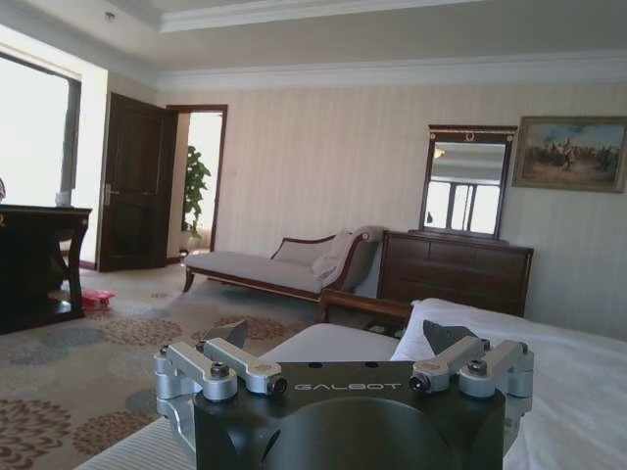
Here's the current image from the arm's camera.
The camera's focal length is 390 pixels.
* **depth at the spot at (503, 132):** 331 centimeters
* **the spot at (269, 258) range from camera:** 426 centimeters
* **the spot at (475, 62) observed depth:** 343 centimeters
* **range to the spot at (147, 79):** 463 centimeters
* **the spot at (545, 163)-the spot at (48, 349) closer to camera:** The spot at (48, 349)
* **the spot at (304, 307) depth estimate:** 377 centimeters
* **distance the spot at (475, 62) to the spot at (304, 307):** 275 centimeters
